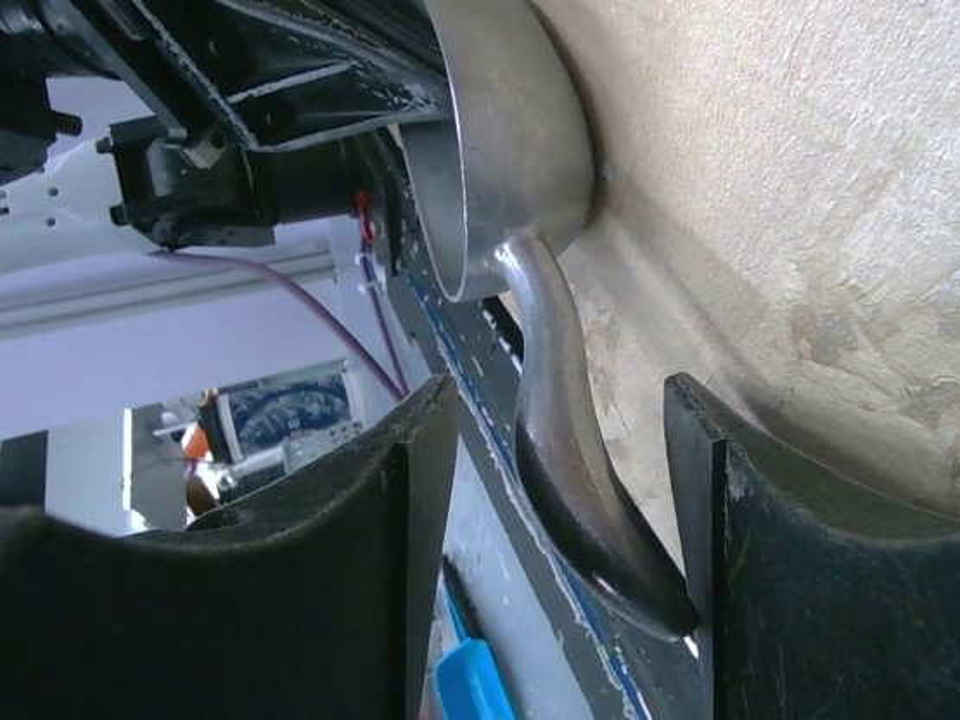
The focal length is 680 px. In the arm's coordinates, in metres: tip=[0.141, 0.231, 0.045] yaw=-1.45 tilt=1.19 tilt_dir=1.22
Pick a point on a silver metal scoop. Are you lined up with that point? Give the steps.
Silver metal scoop: pixel (502, 175)
Spot straight below the gripper: (698, 352)
Error right in the image ≈ -0.038 m
Error up in the image ≈ 0.038 m
Image right, in the arm's axes = (cos(yaw), sin(yaw)) = (cos(-1.45), sin(-1.45)) = (0.121, -0.993)
Image up, in the arm's axes = (-sin(yaw), cos(yaw)) = (0.993, 0.121)
Move = error right · image right + error up · image up = -0.038 · (0.121, -0.993) + 0.038 · (0.993, 0.121) = (0.033, 0.042) m
Goal = tip + move = (0.141, 0.231) + (0.033, 0.042) = (0.174, 0.273) m
Length of the move = √(0.033² + 0.042²) = 0.053 m
Lined up (within 0.02 m)? 0.053 ≥ 0.02, so no
